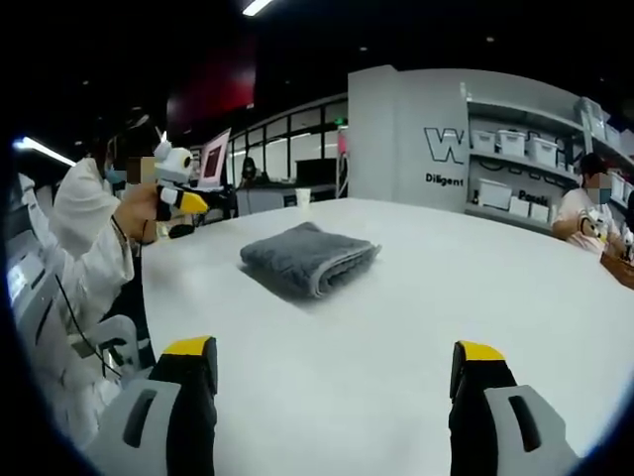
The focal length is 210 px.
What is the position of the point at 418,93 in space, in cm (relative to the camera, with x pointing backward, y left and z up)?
(-207.9, -123.2, 206.7)

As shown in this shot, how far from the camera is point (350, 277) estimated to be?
331 mm

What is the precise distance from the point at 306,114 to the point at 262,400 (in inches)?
183.12

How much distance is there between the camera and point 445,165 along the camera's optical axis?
222.5cm

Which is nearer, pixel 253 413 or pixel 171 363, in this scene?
pixel 171 363

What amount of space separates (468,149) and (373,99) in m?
1.570

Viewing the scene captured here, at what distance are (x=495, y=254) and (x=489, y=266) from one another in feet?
0.341

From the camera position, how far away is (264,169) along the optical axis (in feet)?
16.062

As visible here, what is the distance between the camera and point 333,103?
331.6cm

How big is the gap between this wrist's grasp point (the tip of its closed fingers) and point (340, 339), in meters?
0.085

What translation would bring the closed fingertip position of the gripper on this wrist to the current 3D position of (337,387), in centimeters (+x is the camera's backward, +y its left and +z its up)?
(-1.8, 0.3, -6.2)

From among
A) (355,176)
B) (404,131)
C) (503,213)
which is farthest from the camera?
(355,176)

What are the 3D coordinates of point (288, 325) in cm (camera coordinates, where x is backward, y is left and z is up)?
(-22.3, 4.4, -9.1)

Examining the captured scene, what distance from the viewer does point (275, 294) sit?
0.284 m

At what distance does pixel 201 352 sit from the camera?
0.251ft

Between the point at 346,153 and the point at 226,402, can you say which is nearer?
the point at 226,402

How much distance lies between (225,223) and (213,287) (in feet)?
1.570

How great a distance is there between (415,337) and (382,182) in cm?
274.9

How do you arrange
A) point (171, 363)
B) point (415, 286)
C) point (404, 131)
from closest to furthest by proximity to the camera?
point (171, 363), point (415, 286), point (404, 131)

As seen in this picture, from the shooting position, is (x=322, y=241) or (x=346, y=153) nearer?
(x=322, y=241)

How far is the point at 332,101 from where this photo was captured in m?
3.294

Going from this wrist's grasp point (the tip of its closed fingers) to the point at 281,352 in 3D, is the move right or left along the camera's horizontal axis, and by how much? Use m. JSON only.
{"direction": "left", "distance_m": 0.056}

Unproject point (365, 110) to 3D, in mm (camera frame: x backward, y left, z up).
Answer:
(-2485, -529, 1922)

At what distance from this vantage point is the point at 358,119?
2578mm

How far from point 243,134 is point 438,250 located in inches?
245.80

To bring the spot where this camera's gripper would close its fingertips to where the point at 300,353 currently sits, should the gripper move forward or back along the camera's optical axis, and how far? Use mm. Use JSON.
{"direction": "forward", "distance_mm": 55}

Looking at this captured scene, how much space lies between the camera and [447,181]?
2269 mm
